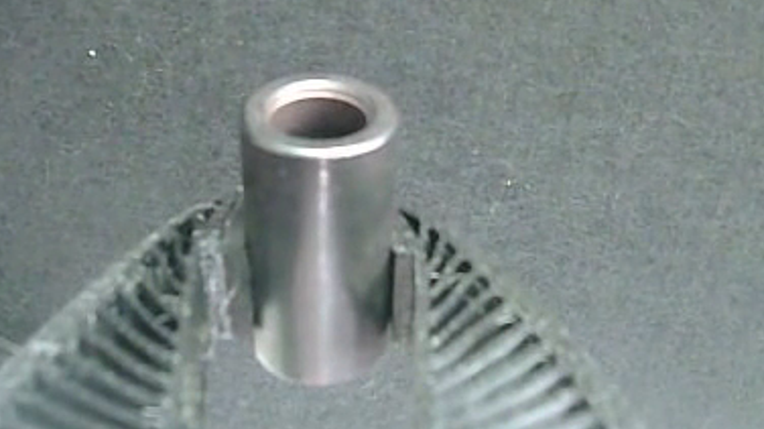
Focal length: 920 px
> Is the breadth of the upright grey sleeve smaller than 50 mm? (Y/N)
Y
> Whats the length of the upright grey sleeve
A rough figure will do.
41 mm
